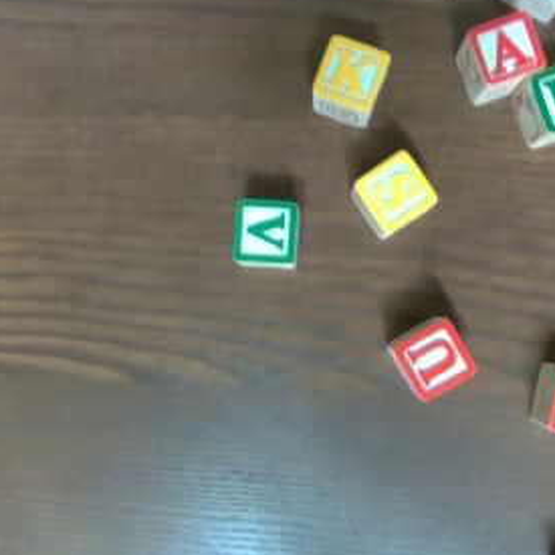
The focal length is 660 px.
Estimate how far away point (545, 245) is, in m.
0.34
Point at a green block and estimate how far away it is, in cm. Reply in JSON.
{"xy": [269, 218], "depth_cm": 31.8}
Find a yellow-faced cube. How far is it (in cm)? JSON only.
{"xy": [394, 194], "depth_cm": 31.3}
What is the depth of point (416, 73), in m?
0.34
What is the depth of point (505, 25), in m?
0.31
